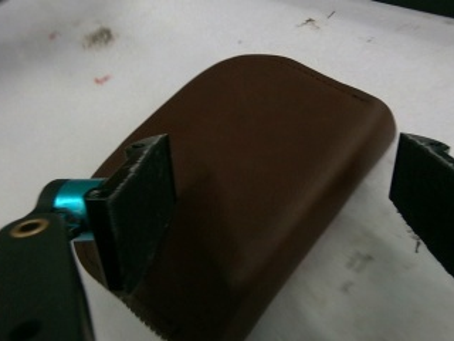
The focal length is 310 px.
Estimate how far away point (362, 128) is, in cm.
9.9
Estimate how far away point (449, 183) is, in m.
0.075
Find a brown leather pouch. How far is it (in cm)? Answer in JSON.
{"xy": [281, 135], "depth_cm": 10.4}
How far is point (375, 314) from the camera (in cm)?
9.6
